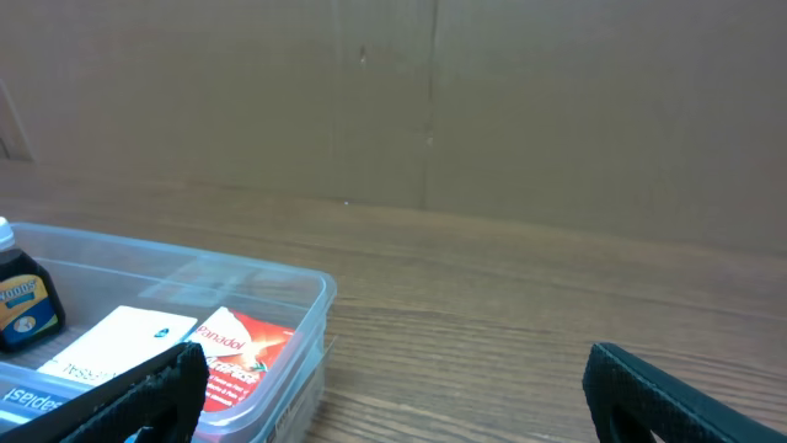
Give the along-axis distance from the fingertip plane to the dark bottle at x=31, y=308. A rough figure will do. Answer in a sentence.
The approach depth from the fingertips to the dark bottle at x=31, y=308 is about 20cm.
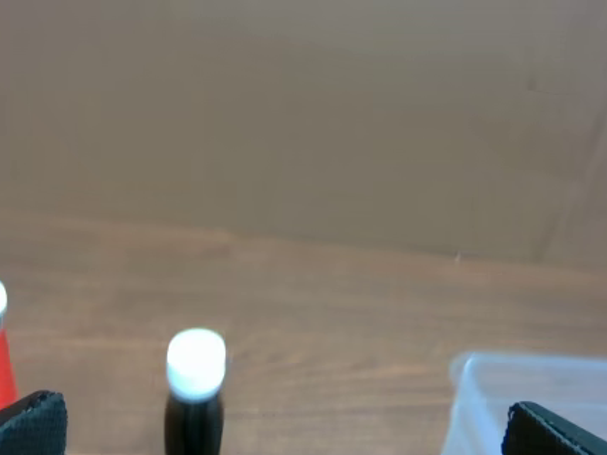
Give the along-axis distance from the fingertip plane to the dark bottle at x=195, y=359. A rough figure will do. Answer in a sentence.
The approach depth from the fingertips to the dark bottle at x=195, y=359 is about 11cm.
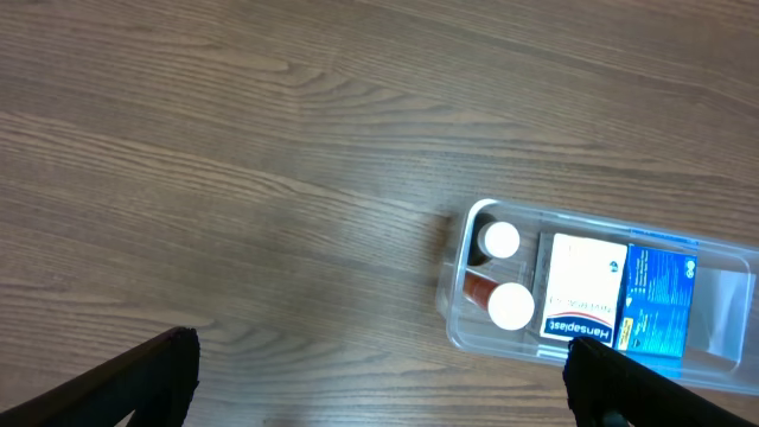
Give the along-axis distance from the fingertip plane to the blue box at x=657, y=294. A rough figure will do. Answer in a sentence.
The approach depth from the fingertips to the blue box at x=657, y=294 is about 25cm.
